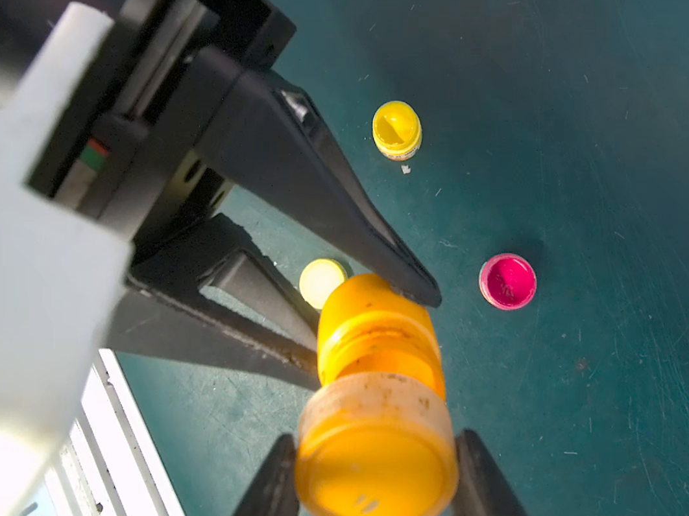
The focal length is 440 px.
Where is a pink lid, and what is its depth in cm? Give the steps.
Location: (507, 276)
Endpoints: (479, 281), (536, 281)
Apparent size = 536 - 479 = 57 px
True size ≈ 3.5 cm
Distance = focal length × true size / apparent size = 440 × 3.5 / 57 = 27.0 cm
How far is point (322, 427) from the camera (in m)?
0.086
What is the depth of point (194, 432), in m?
0.325
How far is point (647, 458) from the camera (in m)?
0.273
